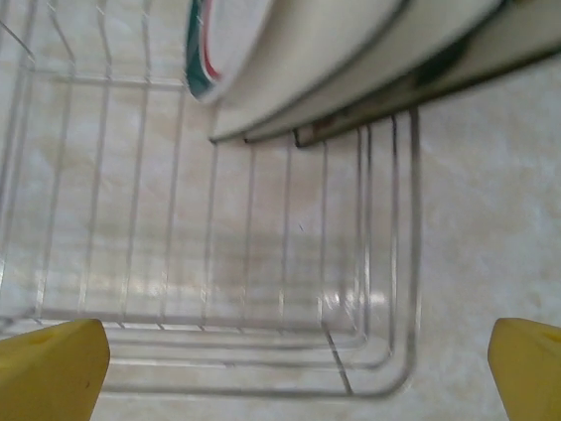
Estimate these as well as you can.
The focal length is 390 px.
Input: How much lateral travel brings the tool tip in line with the dish rack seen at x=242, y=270?
a. 4.5 cm to the left b. 4.5 cm to the right
Output: a
Input: Quick check: fingertips to the dish rack, along the approach axis, how far?
a. 11.3 cm b. 19.6 cm
Output: b
